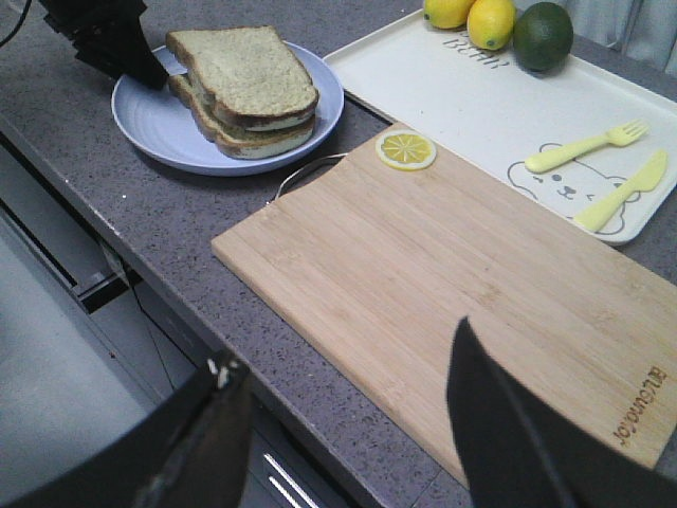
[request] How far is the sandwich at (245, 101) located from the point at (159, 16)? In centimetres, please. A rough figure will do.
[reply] 29 cm
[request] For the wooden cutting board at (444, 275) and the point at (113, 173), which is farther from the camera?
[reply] the point at (113, 173)
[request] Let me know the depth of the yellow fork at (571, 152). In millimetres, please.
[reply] 522 mm
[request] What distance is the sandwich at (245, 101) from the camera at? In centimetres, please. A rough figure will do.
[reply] 48 cm
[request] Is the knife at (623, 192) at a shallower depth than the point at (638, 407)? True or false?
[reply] false
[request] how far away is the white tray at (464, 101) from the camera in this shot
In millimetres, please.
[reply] 585 mm
